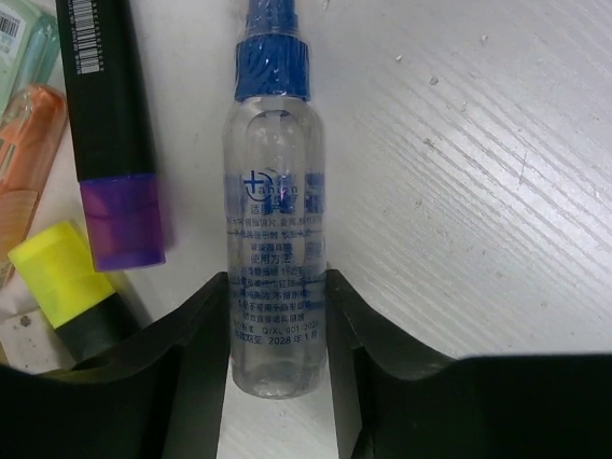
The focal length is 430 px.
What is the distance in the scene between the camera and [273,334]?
4.92 inches

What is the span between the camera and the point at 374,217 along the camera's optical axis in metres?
0.15

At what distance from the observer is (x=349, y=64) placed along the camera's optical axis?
0.14 metres

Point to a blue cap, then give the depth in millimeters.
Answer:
(273, 67), 126 millimeters

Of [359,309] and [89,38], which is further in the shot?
[89,38]

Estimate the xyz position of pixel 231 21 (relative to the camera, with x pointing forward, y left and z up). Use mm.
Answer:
(141, 25, 70)

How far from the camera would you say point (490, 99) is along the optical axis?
5.39 inches

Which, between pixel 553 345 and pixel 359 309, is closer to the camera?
pixel 359 309

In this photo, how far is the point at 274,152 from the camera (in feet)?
0.41

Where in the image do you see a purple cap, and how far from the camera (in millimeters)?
(123, 223), 141 millimeters

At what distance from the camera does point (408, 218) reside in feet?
0.48

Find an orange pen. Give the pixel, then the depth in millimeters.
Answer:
(2, 202), 142 millimeters

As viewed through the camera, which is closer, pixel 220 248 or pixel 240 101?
pixel 240 101

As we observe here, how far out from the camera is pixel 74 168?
155mm

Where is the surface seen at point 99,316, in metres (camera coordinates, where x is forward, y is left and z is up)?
(0.149, 0.073, -0.031)

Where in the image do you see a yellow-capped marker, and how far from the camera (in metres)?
(68, 288), 0.148 metres

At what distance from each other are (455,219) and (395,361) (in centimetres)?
8.3

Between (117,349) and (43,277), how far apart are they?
0.287 feet

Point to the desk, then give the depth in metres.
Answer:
(509, 179), 0.140 metres

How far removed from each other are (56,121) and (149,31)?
4.5 cm

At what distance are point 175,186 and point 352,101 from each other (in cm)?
6.9

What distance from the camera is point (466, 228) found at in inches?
5.67
